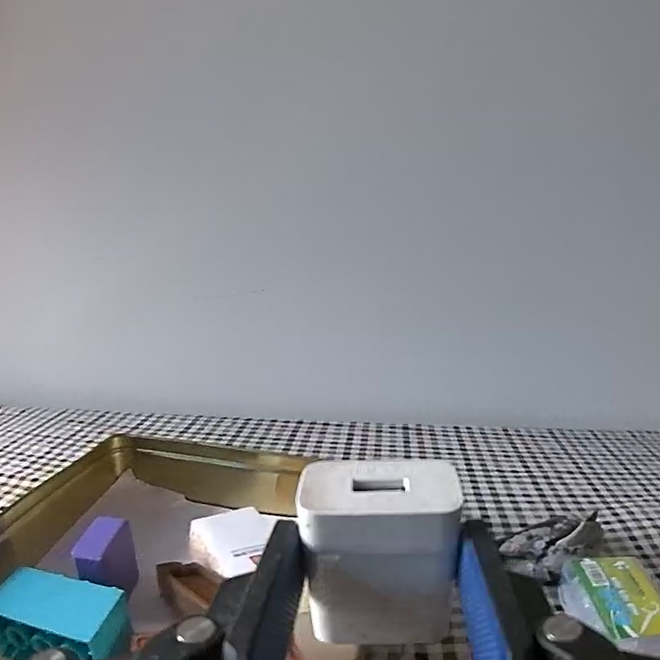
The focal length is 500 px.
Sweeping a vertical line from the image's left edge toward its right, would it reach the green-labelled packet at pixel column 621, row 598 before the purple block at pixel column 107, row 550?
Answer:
No
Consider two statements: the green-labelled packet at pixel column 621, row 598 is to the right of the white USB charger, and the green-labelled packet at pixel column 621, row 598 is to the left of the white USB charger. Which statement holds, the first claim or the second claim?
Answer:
The first claim
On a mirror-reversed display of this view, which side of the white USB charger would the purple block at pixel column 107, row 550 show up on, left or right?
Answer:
Right
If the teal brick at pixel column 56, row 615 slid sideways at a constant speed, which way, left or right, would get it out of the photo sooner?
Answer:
Left
